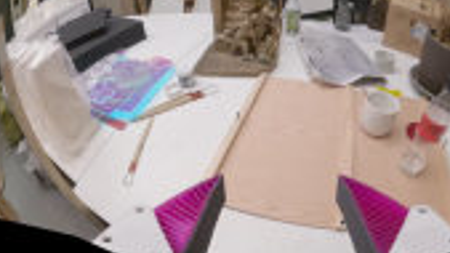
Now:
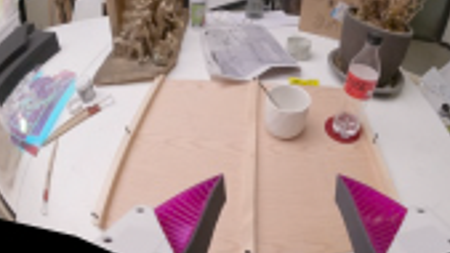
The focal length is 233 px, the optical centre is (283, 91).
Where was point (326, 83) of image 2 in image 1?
[406, 94]
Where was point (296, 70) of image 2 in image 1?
[383, 80]
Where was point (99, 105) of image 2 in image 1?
[203, 91]
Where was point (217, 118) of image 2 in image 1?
[318, 114]
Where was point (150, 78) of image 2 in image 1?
[254, 74]
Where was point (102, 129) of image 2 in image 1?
[207, 112]
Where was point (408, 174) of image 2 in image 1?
out of view
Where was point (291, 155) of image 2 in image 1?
[380, 150]
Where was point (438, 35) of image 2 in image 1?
out of view
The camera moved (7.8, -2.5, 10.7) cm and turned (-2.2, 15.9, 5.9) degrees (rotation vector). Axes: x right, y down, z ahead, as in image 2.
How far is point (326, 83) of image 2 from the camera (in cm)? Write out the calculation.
In image 1: (406, 94)
Lens distortion: too large to triangulate
Depth by eye ≈ 68.8 cm
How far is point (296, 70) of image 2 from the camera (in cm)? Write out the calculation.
In image 1: (383, 80)
Lens distortion: too large to triangulate
Depth by eye ≈ 72.5 cm
